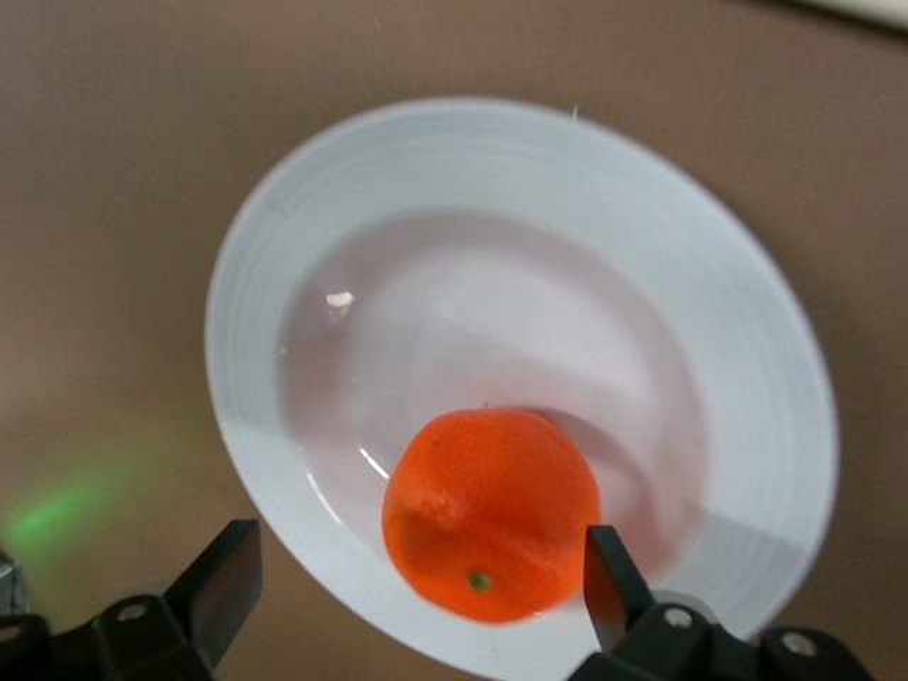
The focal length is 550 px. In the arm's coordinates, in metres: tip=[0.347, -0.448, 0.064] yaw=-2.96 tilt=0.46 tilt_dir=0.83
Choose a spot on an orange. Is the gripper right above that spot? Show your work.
Orange: at (490, 515)
Where the gripper would land: (423, 554)
Offset right in the image: about 0.019 m
Offset up in the image: about 0.017 m
Image right, in the arm's axes = (cos(yaw), sin(yaw)) = (cos(-2.96), sin(-2.96)) = (-0.984, -0.181)
Image up, in the arm's axes = (-sin(yaw), cos(yaw)) = (0.181, -0.984)
Move = offset right * image right + offset up * image up = 0.019 * (-0.984, -0.181) + 0.017 * (0.181, -0.984) = (-0.016, -0.020) m
Target = tip + move = (0.347, -0.448) + (-0.016, -0.020) = (0.331, -0.468) m
Distance to move = sqrt((-0.016)^2 + (-0.020)^2) = 0.026 m
Lined up (within 0.02 m)? 0.026 >= 0.02, so no
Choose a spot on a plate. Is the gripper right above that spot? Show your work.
Plate: at (339, 186)
Where the gripper would land: (423, 554)
Offset right in the image: about -0.044 m
Offset up in the image: about 0.103 m
Image right, in the arm's axes = (cos(yaw), sin(yaw)) = (cos(-2.96), sin(-2.96)) = (-0.984, -0.181)
Image up, in the arm's axes = (-sin(yaw), cos(yaw)) = (0.181, -0.984)
Move = offset right * image right + offset up * image up = -0.044 * (-0.984, -0.181) + 0.103 * (0.181, -0.984) = (0.062, -0.093) m
Target = tip + move = (0.347, -0.448) + (0.062, -0.093) = (0.409, -0.541) m
Distance to move = sqrt(0.062^2 + (-0.093)^2) = 0.112 m
Lined up (within 0.02 m)? 0.112 >= 0.02, so no
